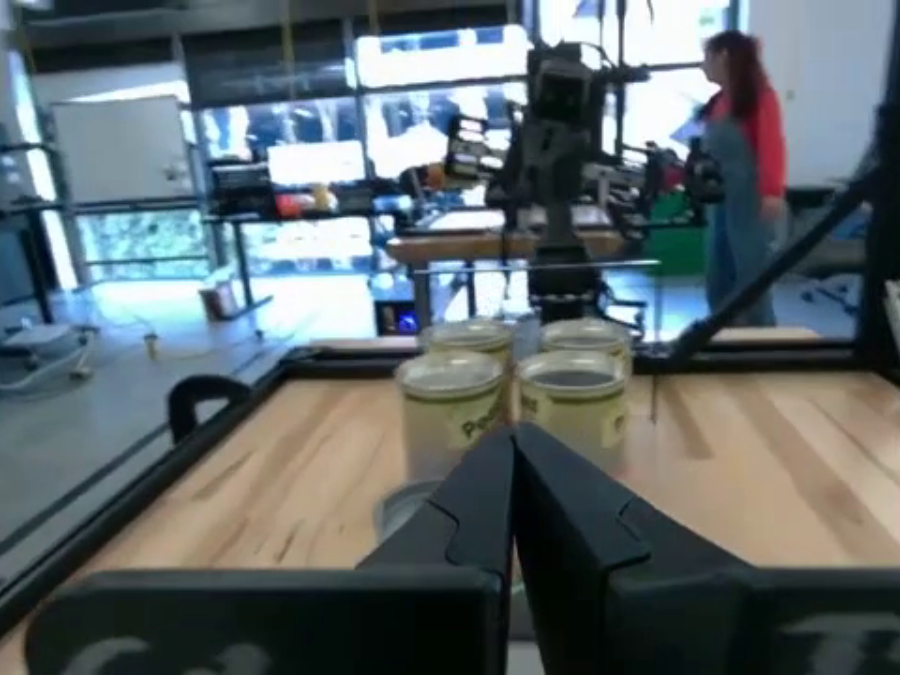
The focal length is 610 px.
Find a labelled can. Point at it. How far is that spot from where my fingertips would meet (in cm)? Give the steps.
Where the fingertips would meet: at (506, 450), depth ≈ 11.0 cm
Labelled can: at (450, 381), depth ≈ 37.3 cm
Ahead = object depth - fingertip depth = 37.3 - 11.0 = 26.3 cm
Right of the fingertips ≈ -1.0 cm
Down from the fingertips ≈ 0.4 cm
Distance = √(ahead² + right² + down²) = √(26.3² + (-1.0)² + 0.4²) = 26.3 cm
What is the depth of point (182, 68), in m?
4.470
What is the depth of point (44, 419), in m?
2.782
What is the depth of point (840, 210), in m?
0.667
